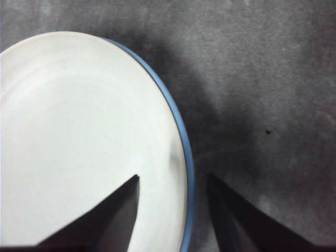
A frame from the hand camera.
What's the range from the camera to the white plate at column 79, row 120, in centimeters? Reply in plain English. The white plate at column 79, row 120 appears at a camera distance of 17.7 centimeters.
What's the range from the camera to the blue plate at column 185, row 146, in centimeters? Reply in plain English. The blue plate at column 185, row 146 appears at a camera distance of 12.2 centimeters.
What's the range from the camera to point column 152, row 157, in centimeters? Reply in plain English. Point column 152, row 157 appears at a camera distance of 14.7 centimeters.
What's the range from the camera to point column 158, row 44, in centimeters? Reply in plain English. Point column 158, row 44 appears at a camera distance of 16.7 centimeters.
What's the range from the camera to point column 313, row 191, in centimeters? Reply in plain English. Point column 313, row 191 appears at a camera distance of 11.9 centimeters.
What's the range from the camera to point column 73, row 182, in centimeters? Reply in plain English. Point column 73, row 182 appears at a camera distance of 17.4 centimeters.
